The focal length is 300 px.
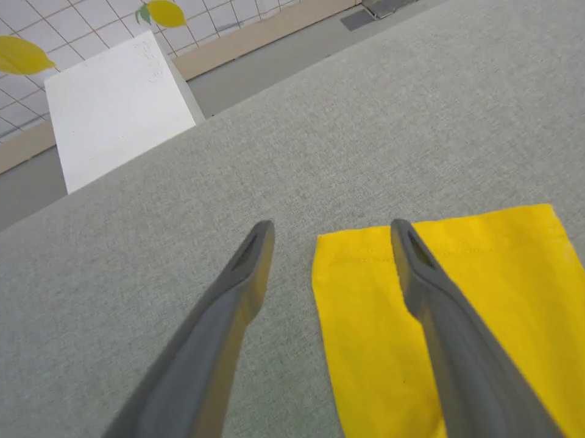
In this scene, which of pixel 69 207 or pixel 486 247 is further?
pixel 69 207

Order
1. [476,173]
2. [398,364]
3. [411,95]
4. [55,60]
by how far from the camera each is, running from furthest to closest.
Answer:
[55,60] → [411,95] → [476,173] → [398,364]

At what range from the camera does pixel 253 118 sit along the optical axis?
0.206 meters

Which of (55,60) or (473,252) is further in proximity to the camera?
(55,60)

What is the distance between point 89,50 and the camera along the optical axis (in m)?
0.549

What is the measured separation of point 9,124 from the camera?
0.597 metres

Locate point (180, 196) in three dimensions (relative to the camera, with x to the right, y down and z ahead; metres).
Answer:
(-0.069, -0.014, 0.189)

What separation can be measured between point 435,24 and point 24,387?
0.349m

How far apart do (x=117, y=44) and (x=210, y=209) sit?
1.867 feet

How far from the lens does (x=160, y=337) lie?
0.517 feet

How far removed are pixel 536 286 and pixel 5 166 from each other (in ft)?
3.040

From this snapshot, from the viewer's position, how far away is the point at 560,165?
0.150m

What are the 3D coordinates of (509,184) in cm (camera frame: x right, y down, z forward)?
(12.0, -1.9, 15.2)

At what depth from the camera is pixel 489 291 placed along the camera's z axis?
136mm

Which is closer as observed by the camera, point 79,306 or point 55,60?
point 79,306

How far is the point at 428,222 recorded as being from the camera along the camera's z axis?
0.153 metres

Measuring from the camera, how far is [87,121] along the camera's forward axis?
1.696 feet

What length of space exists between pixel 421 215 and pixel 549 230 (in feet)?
0.215

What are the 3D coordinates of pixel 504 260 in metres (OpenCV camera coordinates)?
(0.106, 0.021, 0.139)

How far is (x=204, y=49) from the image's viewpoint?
640 millimetres

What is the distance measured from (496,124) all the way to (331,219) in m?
0.118

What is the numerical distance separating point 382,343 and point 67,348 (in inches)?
6.46

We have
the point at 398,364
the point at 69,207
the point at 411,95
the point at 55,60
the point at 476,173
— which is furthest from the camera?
the point at 55,60
